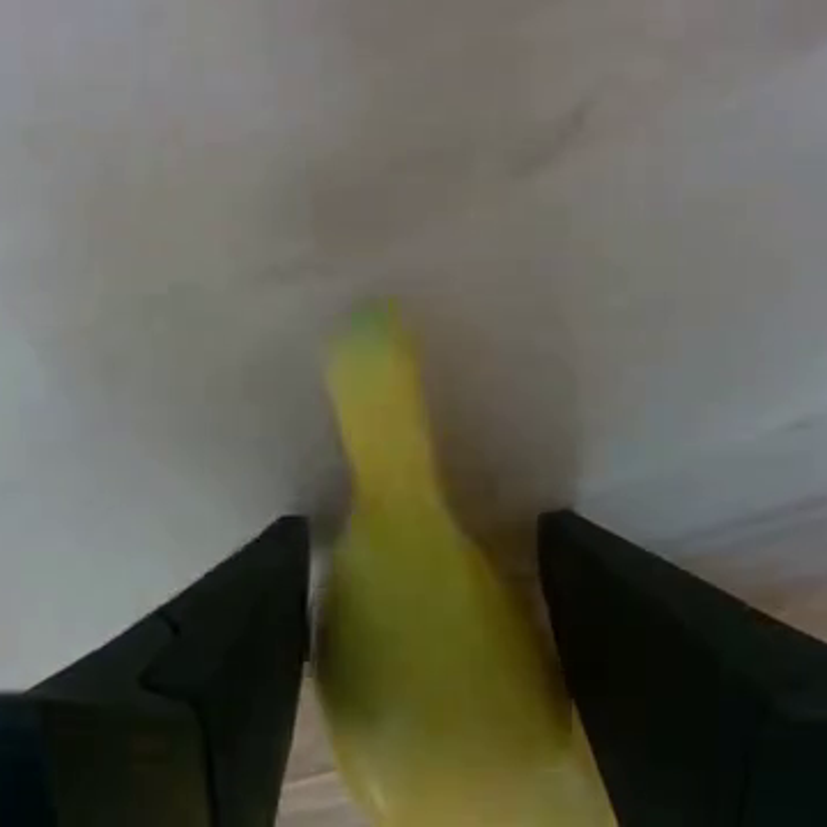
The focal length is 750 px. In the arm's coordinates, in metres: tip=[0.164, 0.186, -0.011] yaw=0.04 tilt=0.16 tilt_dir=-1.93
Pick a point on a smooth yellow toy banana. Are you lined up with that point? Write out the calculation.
Smooth yellow toy banana: pixel (451, 720)
Going straight down, the gripper lands at: (427, 551)
Gap right in the image ≈ 0.003 m
Gap up in the image ≈ -0.010 m
Image right, in the arm's axes = (cos(yaw), sin(yaw)) = (cos(0.04), sin(0.04)) = (0.999, 0.040)
Image up, in the arm's axes = (-sin(yaw), cos(yaw)) = (-0.040, 0.999)
Move = gap right × image right + gap up × image up = 0.003 × (0.999, 0.040) + (-0.010) × (-0.040, 0.999) = (0.003, -0.010) m
New position = tip + move = (0.164, 0.186) + (0.003, -0.010) = (0.167, 0.176) m
Distance to move = √(0.003² + (-0.010)²) = 0.010 m
Lined up (within 0.02 m)? 0.010 < 0.02, so yes
